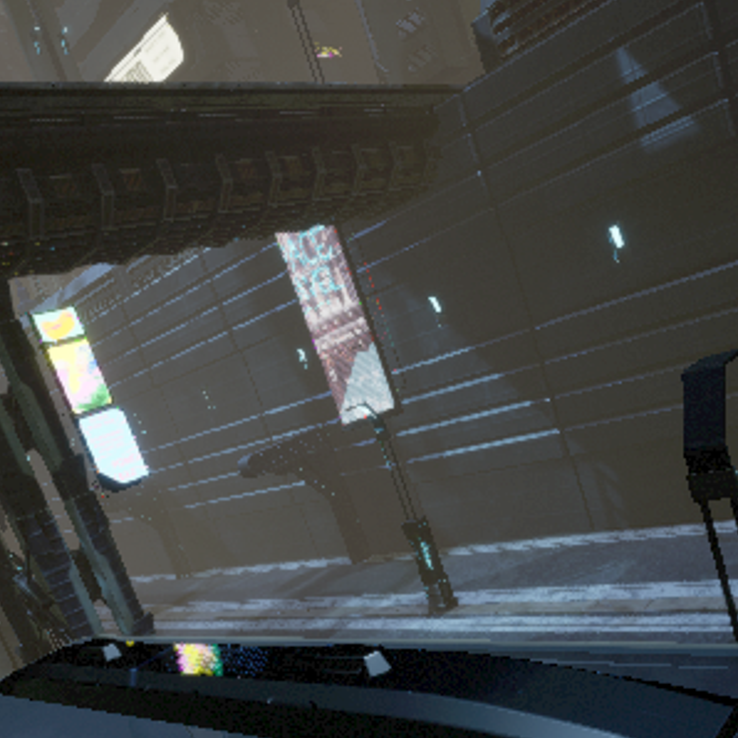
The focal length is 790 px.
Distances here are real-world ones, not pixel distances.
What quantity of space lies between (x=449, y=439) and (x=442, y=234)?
19.3 feet

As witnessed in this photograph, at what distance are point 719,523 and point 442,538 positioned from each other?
9.20 meters

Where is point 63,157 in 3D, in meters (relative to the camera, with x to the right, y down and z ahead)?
(-5.08, -3.33, 14.38)

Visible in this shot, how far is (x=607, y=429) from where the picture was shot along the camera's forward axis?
67.0 ft

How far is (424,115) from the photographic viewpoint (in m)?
21.4

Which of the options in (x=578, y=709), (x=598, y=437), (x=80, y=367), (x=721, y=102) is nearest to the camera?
(x=578, y=709)

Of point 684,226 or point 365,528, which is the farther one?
point 365,528

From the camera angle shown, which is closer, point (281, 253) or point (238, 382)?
point (281, 253)

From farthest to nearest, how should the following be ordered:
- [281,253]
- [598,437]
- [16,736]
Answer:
[281,253] > [598,437] > [16,736]

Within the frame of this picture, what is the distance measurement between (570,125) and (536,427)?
294 inches

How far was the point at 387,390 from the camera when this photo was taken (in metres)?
25.2

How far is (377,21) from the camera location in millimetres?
36039

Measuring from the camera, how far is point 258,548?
106 ft

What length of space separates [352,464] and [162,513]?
12727mm

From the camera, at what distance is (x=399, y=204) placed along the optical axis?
73.1ft

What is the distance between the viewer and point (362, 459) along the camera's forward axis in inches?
1050

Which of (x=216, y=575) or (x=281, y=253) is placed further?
(x=216, y=575)

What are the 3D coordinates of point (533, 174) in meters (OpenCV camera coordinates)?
(4.03, -4.46, 20.40)

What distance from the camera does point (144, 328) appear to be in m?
33.1

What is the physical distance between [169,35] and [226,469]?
2421cm

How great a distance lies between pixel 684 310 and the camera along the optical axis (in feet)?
60.9

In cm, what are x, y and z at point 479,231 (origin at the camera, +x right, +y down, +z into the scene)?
(292, -334, 2176)

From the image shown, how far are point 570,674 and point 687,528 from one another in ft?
59.1
